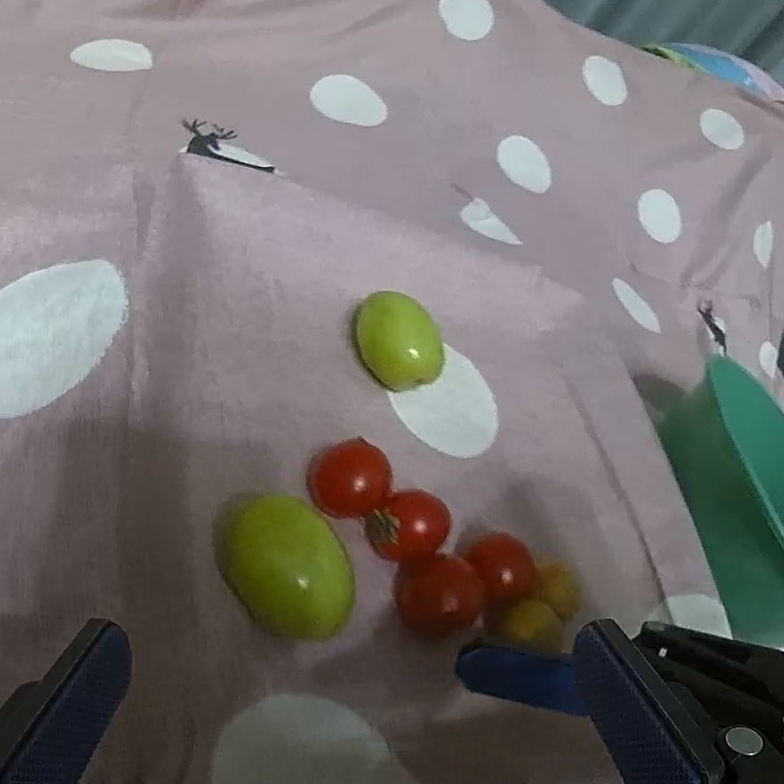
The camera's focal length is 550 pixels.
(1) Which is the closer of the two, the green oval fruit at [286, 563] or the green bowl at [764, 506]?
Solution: the green oval fruit
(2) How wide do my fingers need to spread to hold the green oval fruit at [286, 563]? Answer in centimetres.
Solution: ~3 centimetres
